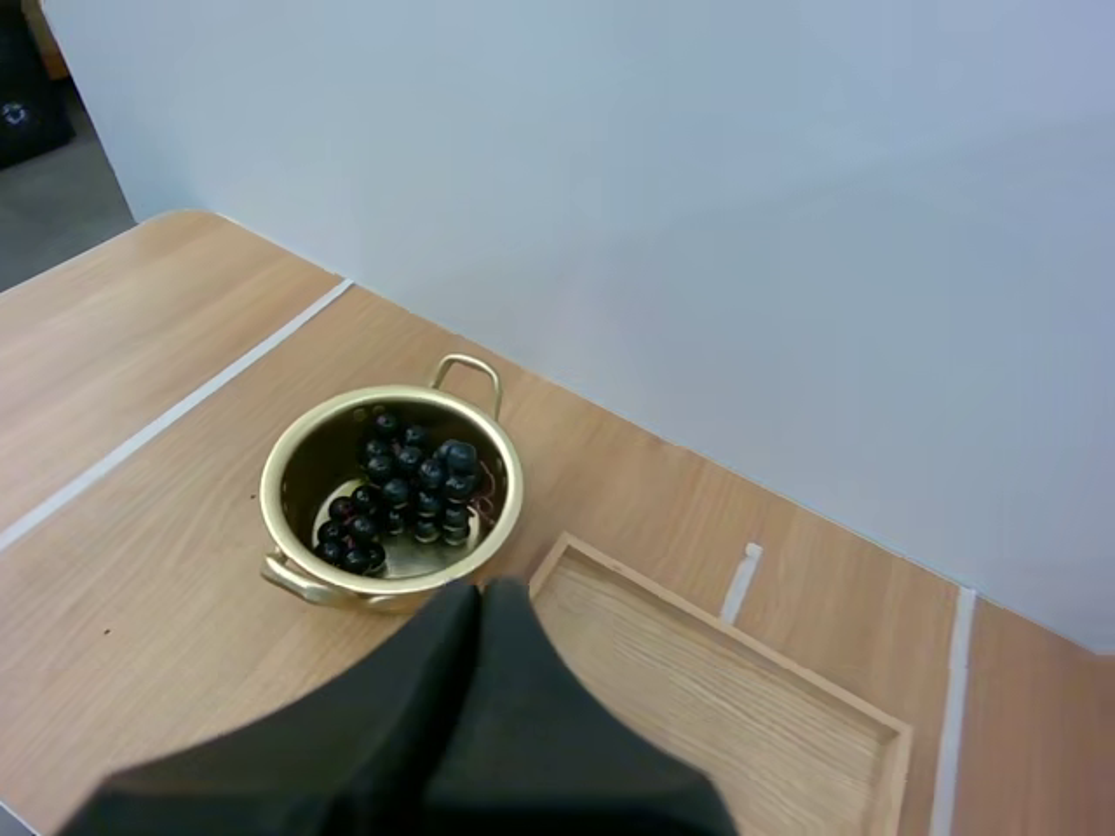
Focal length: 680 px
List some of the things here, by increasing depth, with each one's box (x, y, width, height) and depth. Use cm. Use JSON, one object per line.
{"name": "wooden tray", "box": [530, 535, 381, 301], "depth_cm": 42.3}
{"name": "gold metal pot", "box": [260, 354, 263, 257], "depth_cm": 45.6}

